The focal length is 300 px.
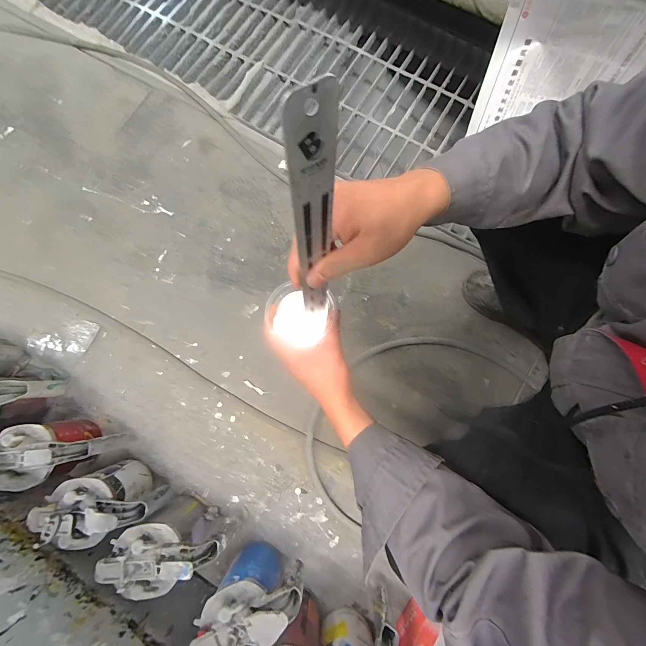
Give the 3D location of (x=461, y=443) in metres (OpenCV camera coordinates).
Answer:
(0.188, 0.164, 0.403)

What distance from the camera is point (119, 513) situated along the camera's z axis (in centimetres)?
50.3

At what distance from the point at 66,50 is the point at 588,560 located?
152.3cm

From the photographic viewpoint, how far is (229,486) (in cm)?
63.8

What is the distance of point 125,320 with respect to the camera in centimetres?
71.1

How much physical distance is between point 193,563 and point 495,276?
0.738m

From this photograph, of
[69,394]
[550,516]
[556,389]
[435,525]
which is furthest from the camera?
[69,394]

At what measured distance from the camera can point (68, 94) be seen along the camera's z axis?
85.3 cm

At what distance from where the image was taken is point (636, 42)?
533 mm

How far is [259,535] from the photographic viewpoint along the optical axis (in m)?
0.623

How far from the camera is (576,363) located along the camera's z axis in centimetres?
30.7

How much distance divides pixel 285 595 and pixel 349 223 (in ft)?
1.860

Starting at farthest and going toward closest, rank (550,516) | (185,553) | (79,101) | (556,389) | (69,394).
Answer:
(79,101), (69,394), (185,553), (556,389), (550,516)

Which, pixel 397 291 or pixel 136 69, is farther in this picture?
pixel 136 69

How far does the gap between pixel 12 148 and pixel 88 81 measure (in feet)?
0.929

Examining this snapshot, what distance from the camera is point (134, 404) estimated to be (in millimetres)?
677

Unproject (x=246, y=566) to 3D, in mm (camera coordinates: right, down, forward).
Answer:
(-137, 436, 532)

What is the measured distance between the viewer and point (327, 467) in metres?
0.643

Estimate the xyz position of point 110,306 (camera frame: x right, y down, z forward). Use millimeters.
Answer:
(-515, -40, 717)

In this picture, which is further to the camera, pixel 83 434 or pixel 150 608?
pixel 83 434

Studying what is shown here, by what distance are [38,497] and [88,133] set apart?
903 millimetres

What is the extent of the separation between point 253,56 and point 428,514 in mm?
1183
